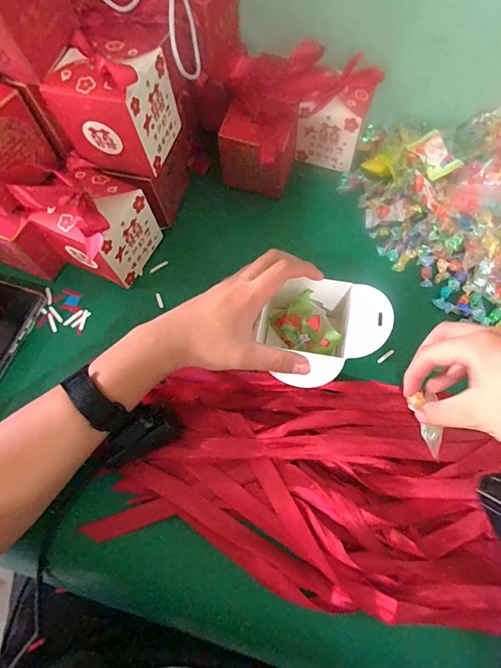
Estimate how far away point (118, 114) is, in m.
0.325
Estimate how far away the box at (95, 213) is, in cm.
41.4
